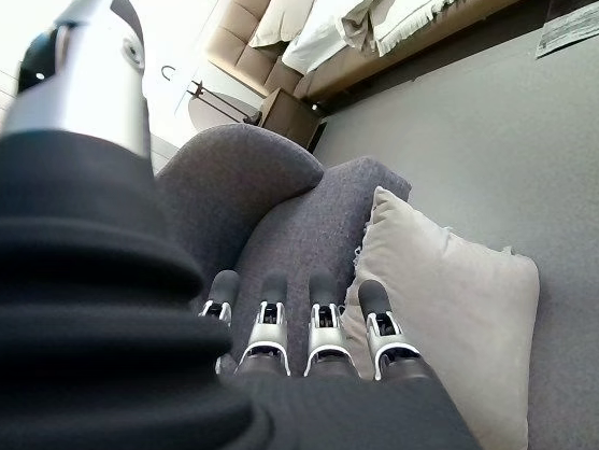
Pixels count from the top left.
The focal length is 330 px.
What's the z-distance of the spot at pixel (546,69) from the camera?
964 millimeters
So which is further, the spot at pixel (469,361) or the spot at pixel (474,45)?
the spot at pixel (474,45)
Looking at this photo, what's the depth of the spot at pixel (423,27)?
1184 millimeters
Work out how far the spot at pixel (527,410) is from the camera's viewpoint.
669 millimeters
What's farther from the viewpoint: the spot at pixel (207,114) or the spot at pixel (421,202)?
the spot at pixel (207,114)
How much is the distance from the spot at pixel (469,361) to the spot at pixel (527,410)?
184 millimeters
